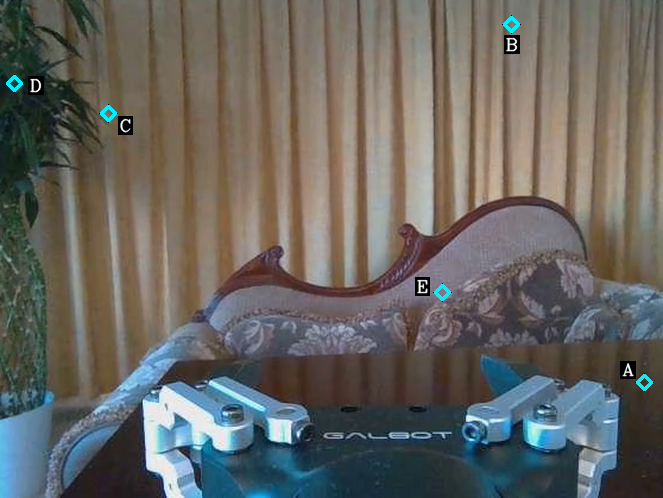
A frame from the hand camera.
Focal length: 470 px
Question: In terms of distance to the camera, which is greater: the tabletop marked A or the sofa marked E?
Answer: the sofa

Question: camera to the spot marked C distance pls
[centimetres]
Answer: 236 centimeters

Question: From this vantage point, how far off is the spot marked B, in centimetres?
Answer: 249 centimeters

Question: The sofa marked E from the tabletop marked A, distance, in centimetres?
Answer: 127 centimeters

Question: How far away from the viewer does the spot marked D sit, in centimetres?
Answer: 152 centimeters

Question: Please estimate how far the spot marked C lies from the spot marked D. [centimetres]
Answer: 86 centimeters

